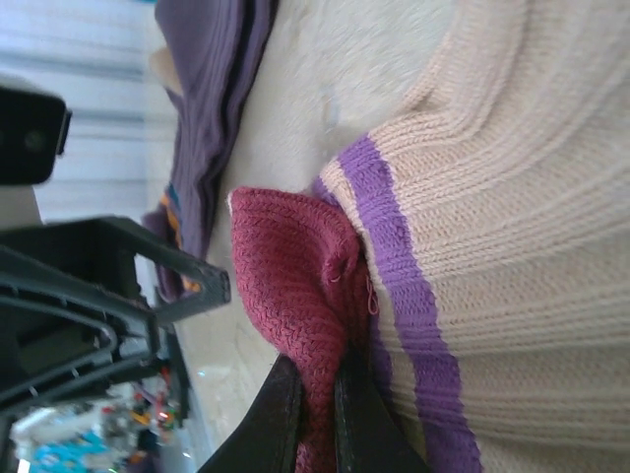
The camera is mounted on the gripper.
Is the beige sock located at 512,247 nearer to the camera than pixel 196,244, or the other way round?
the beige sock located at 512,247

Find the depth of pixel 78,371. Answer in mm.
137 mm

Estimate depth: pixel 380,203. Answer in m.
0.082 m

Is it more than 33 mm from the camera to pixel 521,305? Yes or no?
yes

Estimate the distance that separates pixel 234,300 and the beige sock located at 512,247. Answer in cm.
17.4 cm

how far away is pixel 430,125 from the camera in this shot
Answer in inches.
2.9 in

